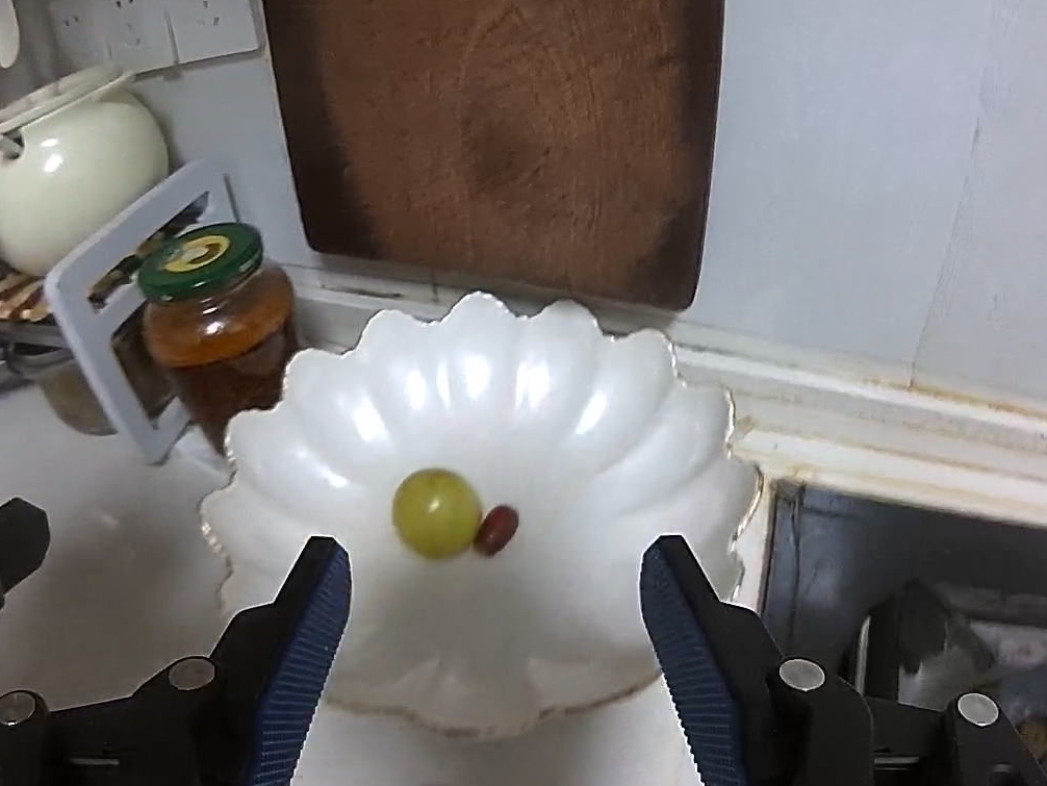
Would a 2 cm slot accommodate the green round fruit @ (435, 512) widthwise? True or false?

False

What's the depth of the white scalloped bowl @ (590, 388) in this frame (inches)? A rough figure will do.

16 in

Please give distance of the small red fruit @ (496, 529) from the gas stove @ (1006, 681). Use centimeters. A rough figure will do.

28 cm

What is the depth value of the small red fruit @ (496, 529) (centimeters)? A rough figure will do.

34 cm

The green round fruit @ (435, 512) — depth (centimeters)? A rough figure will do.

32 cm

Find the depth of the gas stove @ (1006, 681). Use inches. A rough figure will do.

8 in

